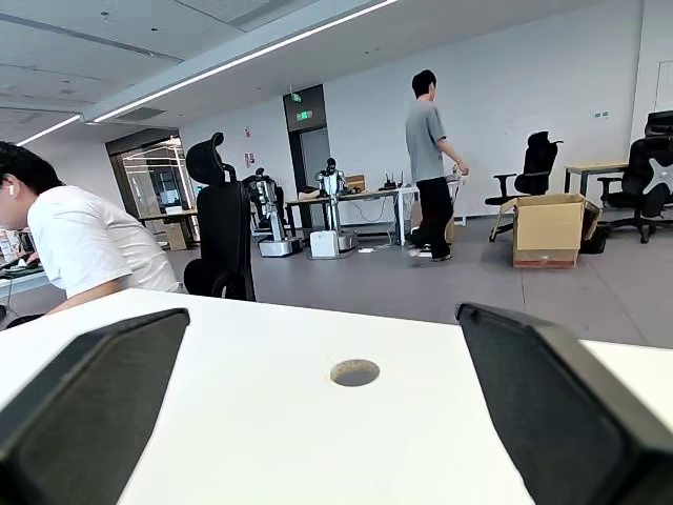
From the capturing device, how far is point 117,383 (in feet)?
0.222

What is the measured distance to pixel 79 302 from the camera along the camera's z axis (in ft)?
2.914

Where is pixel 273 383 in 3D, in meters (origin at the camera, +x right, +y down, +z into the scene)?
(-0.064, 0.116, 0.338)

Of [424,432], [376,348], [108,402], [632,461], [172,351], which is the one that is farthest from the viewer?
[376,348]

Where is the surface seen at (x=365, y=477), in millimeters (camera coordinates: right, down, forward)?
(21, 139, 219)

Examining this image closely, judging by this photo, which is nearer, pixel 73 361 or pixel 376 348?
pixel 73 361

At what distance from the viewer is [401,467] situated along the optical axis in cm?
22.2

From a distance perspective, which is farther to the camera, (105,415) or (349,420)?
(349,420)

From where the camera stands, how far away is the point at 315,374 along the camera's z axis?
0.339 meters

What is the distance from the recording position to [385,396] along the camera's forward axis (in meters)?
0.291

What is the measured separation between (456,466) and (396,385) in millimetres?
93

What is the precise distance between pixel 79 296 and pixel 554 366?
1.121 meters

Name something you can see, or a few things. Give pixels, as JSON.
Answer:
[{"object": "cardboard box", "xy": [550, 229]}]

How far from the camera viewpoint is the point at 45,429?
5.2 centimetres

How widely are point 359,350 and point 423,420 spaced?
12.1 centimetres

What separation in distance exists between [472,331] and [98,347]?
0.302 feet

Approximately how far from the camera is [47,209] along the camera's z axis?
2.893 feet

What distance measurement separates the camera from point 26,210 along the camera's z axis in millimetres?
941
